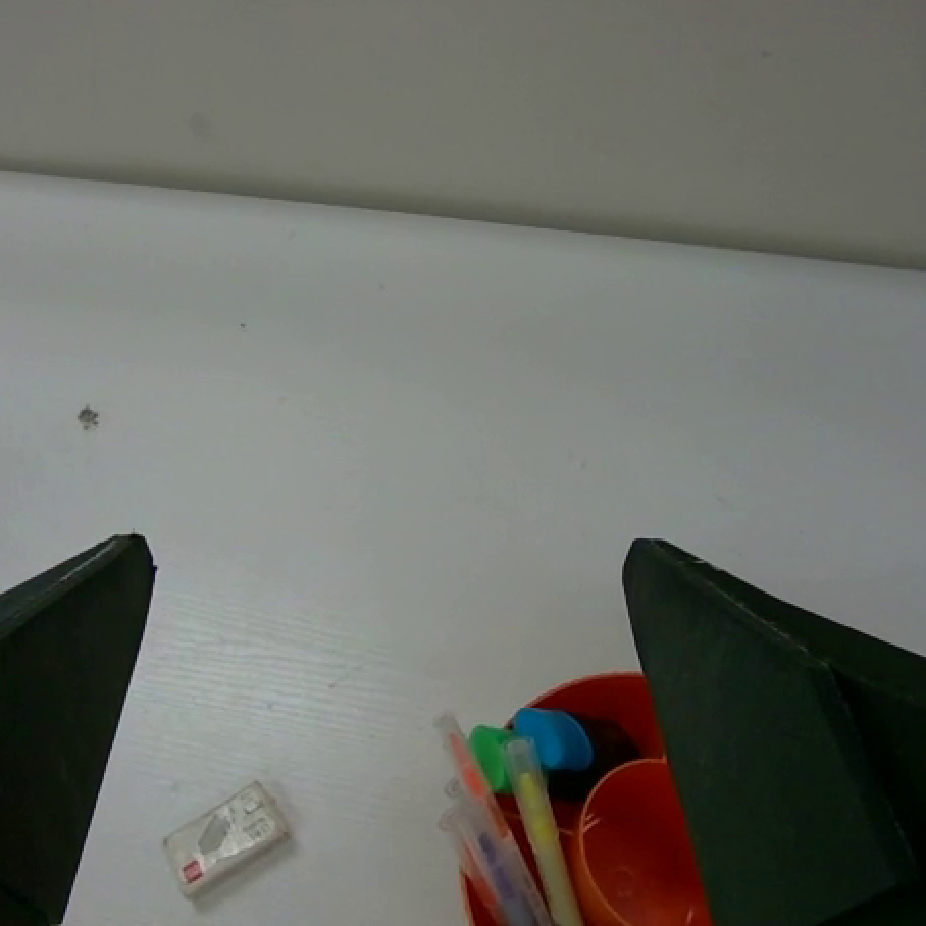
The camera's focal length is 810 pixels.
What's the distance from my viewpoint to the blue cap at (563,747)? Give it in inches. Return JSON. -> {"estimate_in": 12.3}
Where does the white eraser at (241,829) sit, left or right, with respect to the gripper? Return JSON. -> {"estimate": "left"}
would 3 inches of forward travel leave the gripper short of the white eraser at (241,829)
Return JSON. -> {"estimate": false}
How far do I need to slide sideways to line up with the green cap at (486,741)? Give it in inches. Return JSON. Positive means right. -> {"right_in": 1.6}
Test item: indicate whether the blue cap at (563,747) is located left or right of the gripper. Return JSON. -> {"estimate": "right"}
What is the depth gap between the gripper fingertips and the green cap at (486,741), along the approach direction only? Give it in inches. Return JSON. -> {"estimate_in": 1.5}
